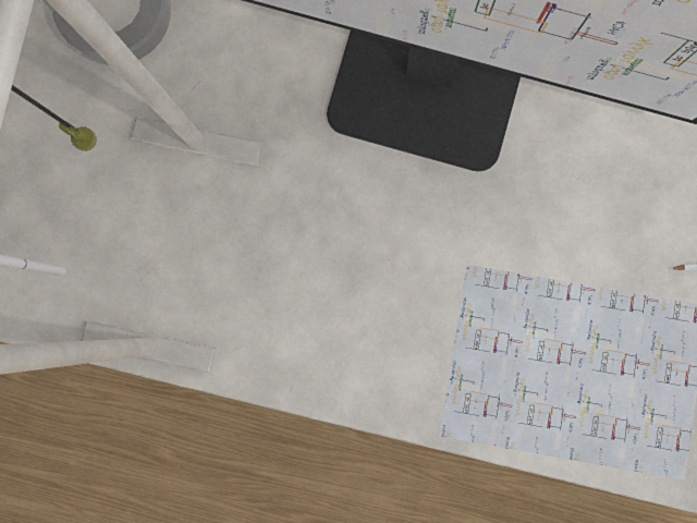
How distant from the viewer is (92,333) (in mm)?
911

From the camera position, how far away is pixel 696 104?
739mm

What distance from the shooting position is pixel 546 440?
0.897 m

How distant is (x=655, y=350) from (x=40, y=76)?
832mm

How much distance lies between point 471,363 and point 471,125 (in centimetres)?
29.1

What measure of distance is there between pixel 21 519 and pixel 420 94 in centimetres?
119.5

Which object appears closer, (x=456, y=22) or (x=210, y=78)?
(x=456, y=22)

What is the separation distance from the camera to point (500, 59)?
770 mm

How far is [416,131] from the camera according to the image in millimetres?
924

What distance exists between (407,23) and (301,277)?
331 mm

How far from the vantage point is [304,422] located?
1521 millimetres

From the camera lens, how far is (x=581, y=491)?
1495mm

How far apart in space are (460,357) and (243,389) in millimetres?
265

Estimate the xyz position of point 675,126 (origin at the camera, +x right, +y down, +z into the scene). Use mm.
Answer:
(406, -167, 927)

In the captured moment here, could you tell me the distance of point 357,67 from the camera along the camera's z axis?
0.933 m

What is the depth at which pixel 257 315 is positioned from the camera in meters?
0.919

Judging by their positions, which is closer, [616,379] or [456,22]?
[456,22]

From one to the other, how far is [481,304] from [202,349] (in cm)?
34.3

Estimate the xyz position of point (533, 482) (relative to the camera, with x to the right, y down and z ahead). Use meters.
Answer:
(0.370, 0.442, 1.499)

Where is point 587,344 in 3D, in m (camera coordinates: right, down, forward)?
(0.290, 0.101, 0.906)
